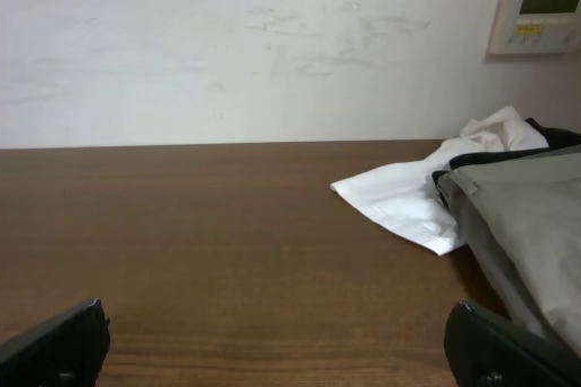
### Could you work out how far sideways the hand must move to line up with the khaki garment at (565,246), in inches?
9.2 right

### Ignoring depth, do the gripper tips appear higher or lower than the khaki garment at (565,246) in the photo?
lower

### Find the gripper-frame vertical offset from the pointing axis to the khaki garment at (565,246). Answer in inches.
3.9 down

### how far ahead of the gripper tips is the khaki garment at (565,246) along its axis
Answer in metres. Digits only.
0.176

